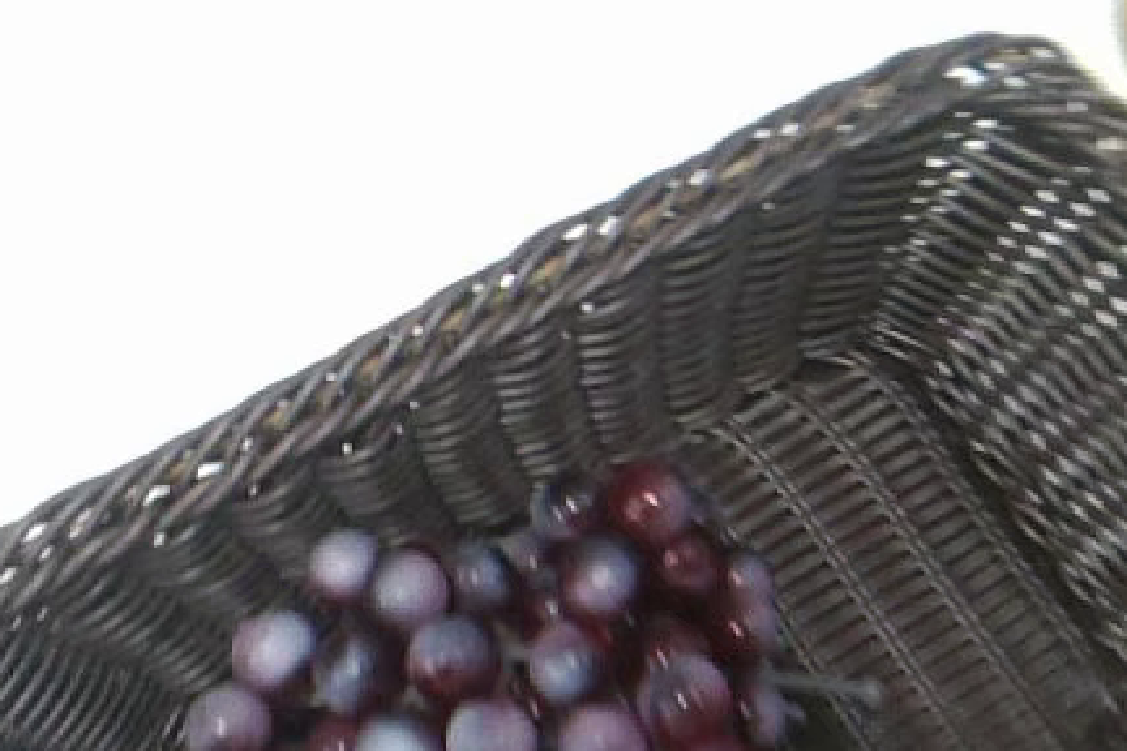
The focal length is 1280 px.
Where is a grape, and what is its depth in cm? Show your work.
Location: (489, 736)
Opposite edges: (447, 744), (536, 744)
Apparent size = 536 − 447 = 89 px
Physical size ≈ 1.9 cm
Depth = focal length × physical size / apparent size = 1280 × 1.9 / 89 = 27.3 cm
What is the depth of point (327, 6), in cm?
38.0
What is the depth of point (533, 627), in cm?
29.1
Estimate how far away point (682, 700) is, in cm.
27.1
